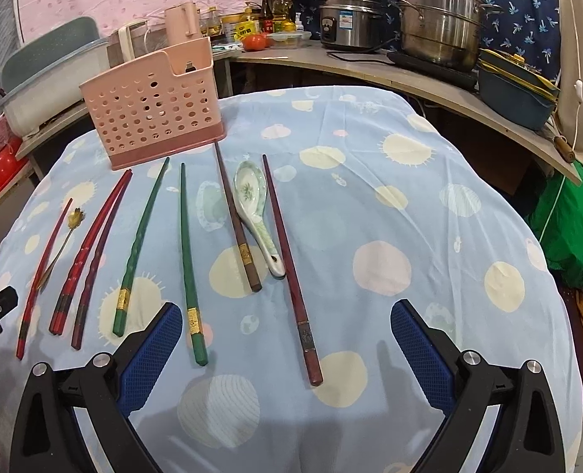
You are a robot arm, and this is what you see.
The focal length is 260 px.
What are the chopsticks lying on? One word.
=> Tablecloth
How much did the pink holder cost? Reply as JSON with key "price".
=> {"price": "can't tell from the photo"}
How far does the camera sit from the pink perforated utensil holder at <152, 103>? Answer in millimetres. Just the number.
=> 261
Work out which of the rice cooker at <348, 20> and the white ceramic spoon at <255, 212> is closer to the camera.
=> white ceramic spoon
Distance of the long brown chopstick at <290, 270> relative to the gold flower spoon at <75, 218>? Answer in millimetres. Just the number.
=> 271
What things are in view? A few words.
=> Chopsticks, spoons, pink holder, pots, gripper fingers
